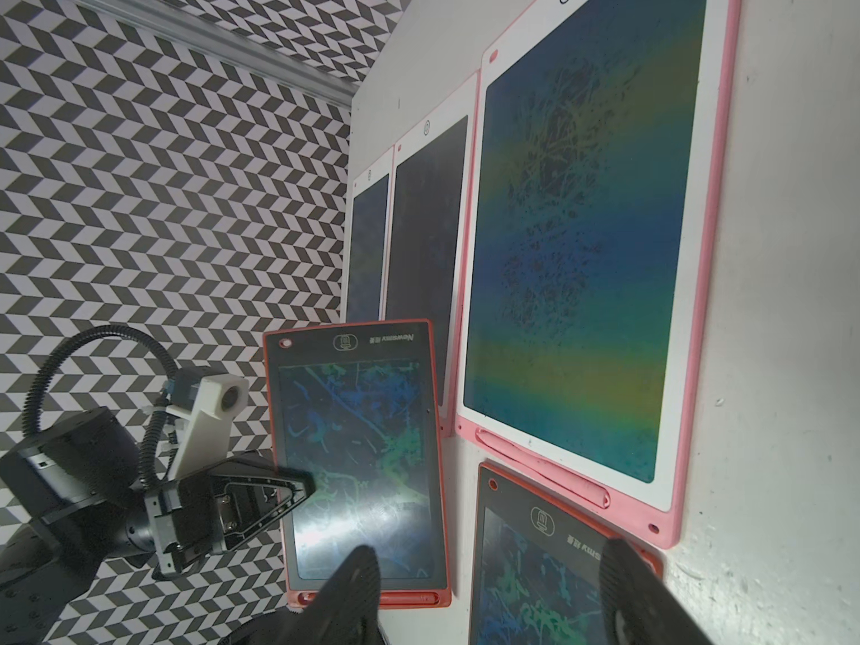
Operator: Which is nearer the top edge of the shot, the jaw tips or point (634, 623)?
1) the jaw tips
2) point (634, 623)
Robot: 1
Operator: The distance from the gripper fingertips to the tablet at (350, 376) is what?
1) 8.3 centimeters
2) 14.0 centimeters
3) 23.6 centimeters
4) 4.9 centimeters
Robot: 3
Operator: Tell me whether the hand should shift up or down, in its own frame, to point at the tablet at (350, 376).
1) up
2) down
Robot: 2
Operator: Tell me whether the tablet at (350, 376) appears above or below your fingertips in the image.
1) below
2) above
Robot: 2
